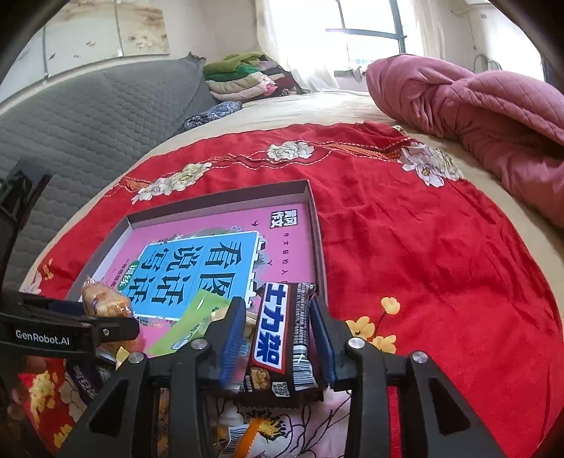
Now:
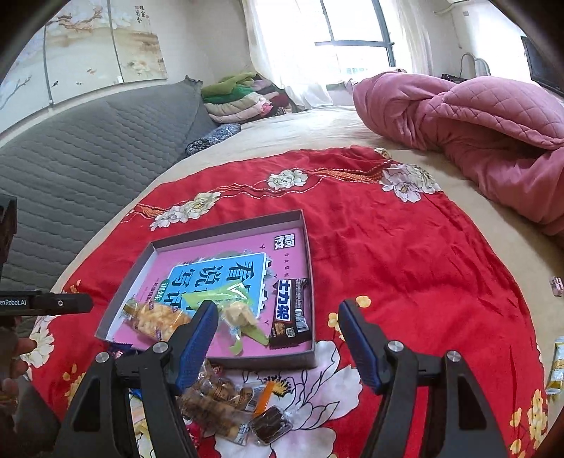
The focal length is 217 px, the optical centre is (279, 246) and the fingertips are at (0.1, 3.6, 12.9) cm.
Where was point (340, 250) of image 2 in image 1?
[359, 232]
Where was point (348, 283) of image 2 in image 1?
[370, 276]
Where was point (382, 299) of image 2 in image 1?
[413, 302]
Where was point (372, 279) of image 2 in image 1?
[400, 273]
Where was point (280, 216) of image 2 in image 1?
[279, 187]
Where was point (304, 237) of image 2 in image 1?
[310, 214]
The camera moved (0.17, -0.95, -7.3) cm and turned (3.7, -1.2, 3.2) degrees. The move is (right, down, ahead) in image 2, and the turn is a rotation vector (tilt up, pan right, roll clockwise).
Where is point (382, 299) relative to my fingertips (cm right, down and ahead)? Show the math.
Match in image 1: (413, 302)
Lens distortion: too large to triangulate
Depth by eye ≈ 21.5 cm
Right of the camera ≈ 11.4 cm
Down from the camera ≈ 5.9 cm
From the fingertips = (right, down, depth) − fingertips = (11.4, 5.9, 21.5) − (0.1, 3.6, 12.9) = (11.3, 2.3, 8.6) cm
Between the fingers? no
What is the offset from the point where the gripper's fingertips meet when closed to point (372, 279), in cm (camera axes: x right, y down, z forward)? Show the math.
Match in image 1: (400, 273)
Lens distortion: too large to triangulate
Depth by eye ≈ 23.4 cm
Right of the camera ≈ 10.8 cm
Down from the camera ≈ 3.8 cm
From the fingertips = (right, down, depth) − fingertips = (10.8, 3.8, 23.4) − (0.1, 3.6, 12.9) = (10.7, 0.2, 10.5) cm
Between the fingers? no
